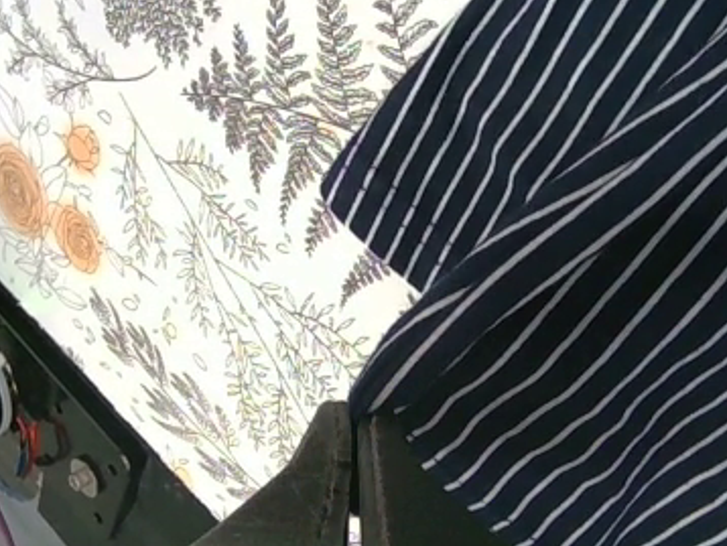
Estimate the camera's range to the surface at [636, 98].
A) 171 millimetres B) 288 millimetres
A
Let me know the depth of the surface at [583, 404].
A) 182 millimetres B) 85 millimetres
A
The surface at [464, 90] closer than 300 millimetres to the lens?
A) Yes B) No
A
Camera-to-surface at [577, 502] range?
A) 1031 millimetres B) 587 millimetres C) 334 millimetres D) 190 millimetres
D
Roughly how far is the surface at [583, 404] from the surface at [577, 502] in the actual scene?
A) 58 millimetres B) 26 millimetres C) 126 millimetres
B
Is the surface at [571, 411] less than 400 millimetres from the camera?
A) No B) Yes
B
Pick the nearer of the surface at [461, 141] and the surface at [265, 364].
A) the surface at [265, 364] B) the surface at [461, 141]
B
